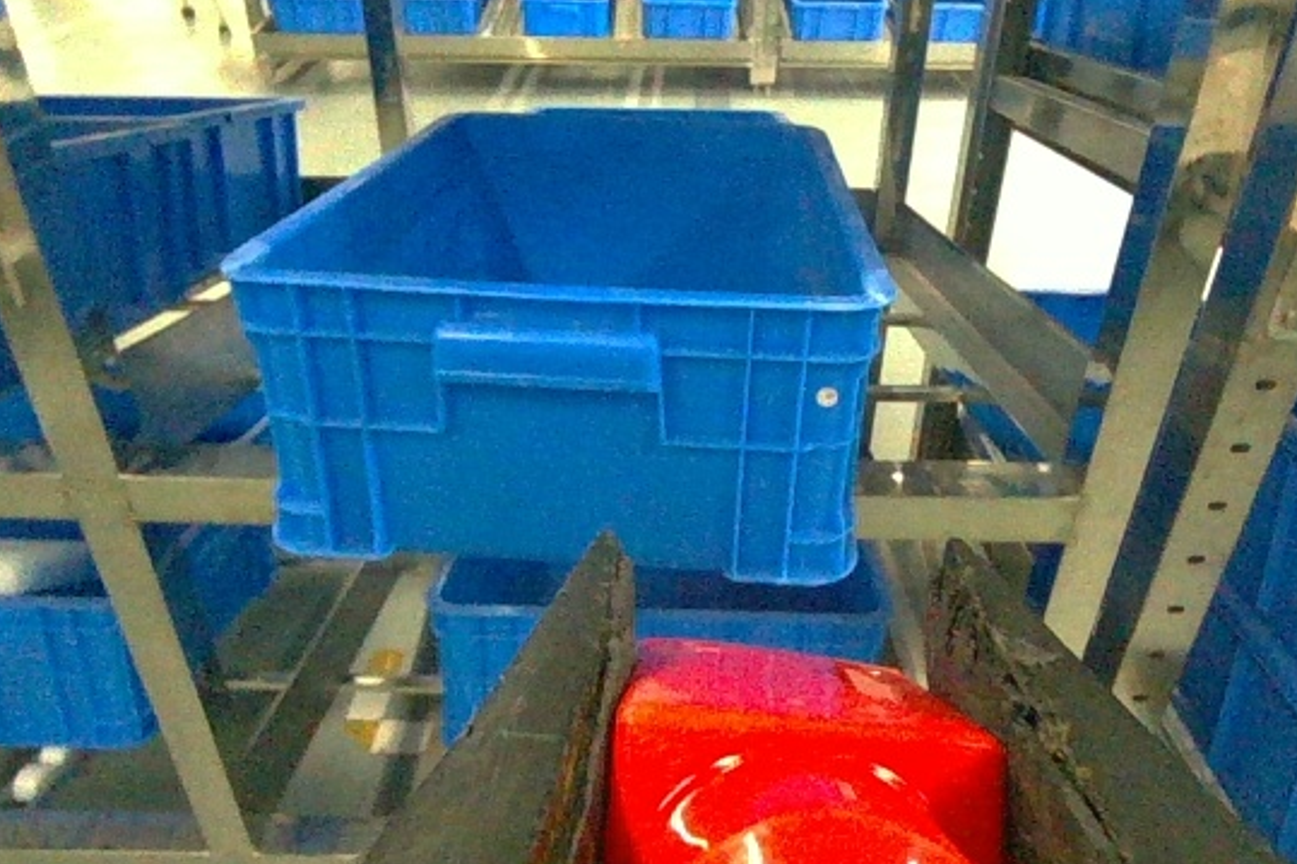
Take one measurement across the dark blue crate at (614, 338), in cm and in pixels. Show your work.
True span ~ 30.9 cm
Endpoints: (240, 314), (874, 356)
Span in pixels = sqrt((874 - 240)**2 + (356 - 314)**2) = 635 px
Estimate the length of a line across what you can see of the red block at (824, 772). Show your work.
True span ~ 3.1 cm
Endpoints: (612, 772), (1004, 772)
Span in pixels = 1004 - 612 = 392 px
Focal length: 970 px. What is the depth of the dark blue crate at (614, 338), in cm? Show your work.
Distance = focal length * true span / span in pixels = 970 * 30.9 / 635 = 47.2 cm
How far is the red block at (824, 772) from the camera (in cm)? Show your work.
Distance = focal length * true span / span in pixels = 970 * 3.1 / 392 = 7.7 cm
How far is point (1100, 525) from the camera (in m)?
0.623
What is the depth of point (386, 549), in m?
0.519
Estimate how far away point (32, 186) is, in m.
0.543
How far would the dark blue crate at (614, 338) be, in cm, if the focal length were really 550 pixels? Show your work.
Distance = focal length * true span / span in pixels = 550 * 30.9 / 635 = 26.8 cm
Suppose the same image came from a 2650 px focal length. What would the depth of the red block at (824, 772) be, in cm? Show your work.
Distance = focal length * true span / span in pixels = 2650 * 3.1 / 392 = 21.0 cm
